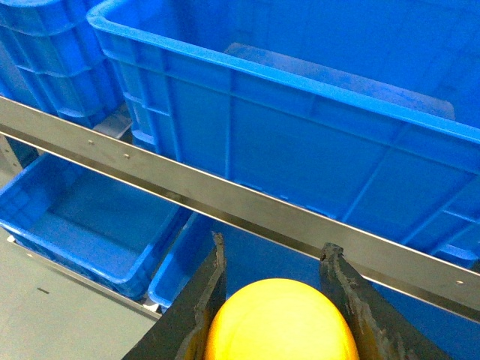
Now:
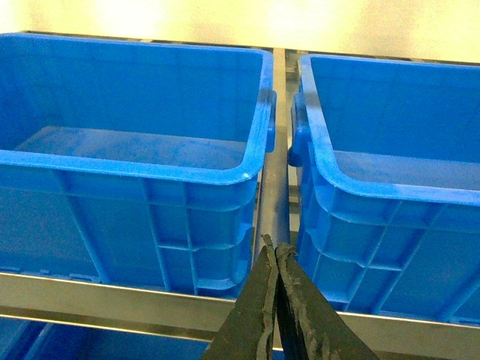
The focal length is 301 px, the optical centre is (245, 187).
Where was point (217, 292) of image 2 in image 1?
[453, 258]
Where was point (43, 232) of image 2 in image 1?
[324, 168]
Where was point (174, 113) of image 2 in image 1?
[376, 54]
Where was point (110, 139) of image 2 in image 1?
[298, 69]
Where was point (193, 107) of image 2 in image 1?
[403, 52]
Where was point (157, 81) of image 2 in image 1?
[377, 15]
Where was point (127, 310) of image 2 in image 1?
[343, 246]
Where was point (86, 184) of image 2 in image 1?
[423, 143]
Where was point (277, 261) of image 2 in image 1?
on the gripper
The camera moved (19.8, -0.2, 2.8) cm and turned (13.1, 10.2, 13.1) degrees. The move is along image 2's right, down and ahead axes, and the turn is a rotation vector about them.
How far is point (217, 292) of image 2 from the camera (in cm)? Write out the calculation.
In image 1: (453, 258)
Lens distortion: small
Without the rotation = (453, 258) rotated by (-13.1, -10.2, -13.1) degrees = (409, 281)
Disparity in x = 409 - 217 = 192 px
Pixels from centre = 409 - 245 = 164 px
Depth = (focal length * move right - pixels from centre * move ahead) / disparity = (301 * 19.8 - 164 * 2.8) / 192 = (5959.8 - 459.2) / 192 = 5500.6 / 192 = 28.6 cm
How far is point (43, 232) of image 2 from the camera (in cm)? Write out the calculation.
In image 1: (324, 168)
Lens distortion: small
Without the rotation = (324, 168) rotated by (-13.1, -10.2, -13.1) degrees = (271, 225)
Disparity in x = 271 - 43 = 228 px
Pixels from centre = 271 - 245 = 26 px
Depth = (focal length * move right - pixels from centre * move ahead) / disparity = (301 * 19.8 - 26 * 2.8) / 228 = (5959.8 - 72.8) / 228 = 5887 / 228 = 25.8 cm
